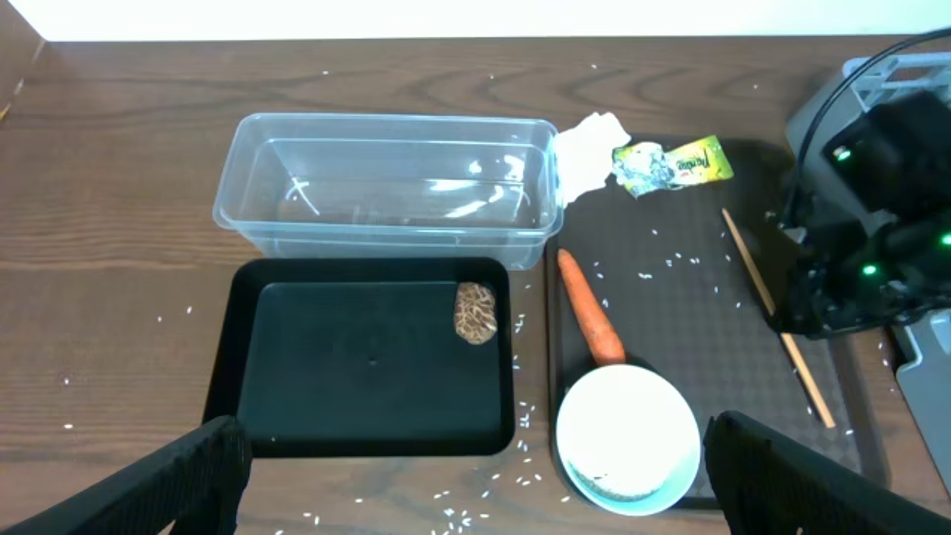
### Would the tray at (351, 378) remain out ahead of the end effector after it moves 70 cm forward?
no

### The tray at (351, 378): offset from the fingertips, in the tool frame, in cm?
left by 12.4 cm, down by 22.9 cm, forward by 30.2 cm

